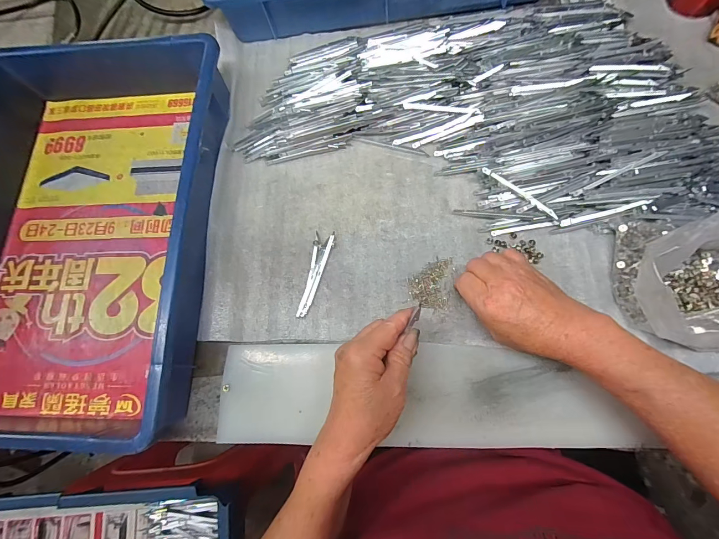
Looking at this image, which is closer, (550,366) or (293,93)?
(550,366)

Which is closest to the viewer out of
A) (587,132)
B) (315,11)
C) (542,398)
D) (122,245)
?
(542,398)

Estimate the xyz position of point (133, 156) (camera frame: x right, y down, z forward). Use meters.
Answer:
(-0.279, -0.139, 0.427)

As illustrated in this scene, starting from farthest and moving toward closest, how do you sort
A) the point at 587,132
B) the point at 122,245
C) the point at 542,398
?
the point at 122,245
the point at 587,132
the point at 542,398

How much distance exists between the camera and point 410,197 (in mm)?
390

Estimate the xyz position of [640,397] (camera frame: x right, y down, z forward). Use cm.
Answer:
(20.2, 9.2, 24.9)

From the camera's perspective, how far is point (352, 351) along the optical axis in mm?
261

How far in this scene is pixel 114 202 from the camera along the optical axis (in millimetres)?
412

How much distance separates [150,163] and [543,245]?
466mm

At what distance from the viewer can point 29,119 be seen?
17.12 inches

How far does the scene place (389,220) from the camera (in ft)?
1.263

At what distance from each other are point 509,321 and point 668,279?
180mm

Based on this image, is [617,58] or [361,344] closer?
[361,344]

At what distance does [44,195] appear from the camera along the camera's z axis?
1.391 feet

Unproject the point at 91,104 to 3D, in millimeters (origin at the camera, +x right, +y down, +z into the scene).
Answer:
(-349, -214, 449)

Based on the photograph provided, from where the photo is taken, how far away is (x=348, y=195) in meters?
0.397

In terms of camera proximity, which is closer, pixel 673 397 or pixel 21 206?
pixel 673 397

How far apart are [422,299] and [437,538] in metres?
0.195

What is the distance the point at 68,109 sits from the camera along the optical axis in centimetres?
44.9

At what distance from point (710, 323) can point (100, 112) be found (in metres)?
0.697

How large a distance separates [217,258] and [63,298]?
0.598ft

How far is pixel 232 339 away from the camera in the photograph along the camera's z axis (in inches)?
13.99

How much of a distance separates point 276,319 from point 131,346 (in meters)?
0.157
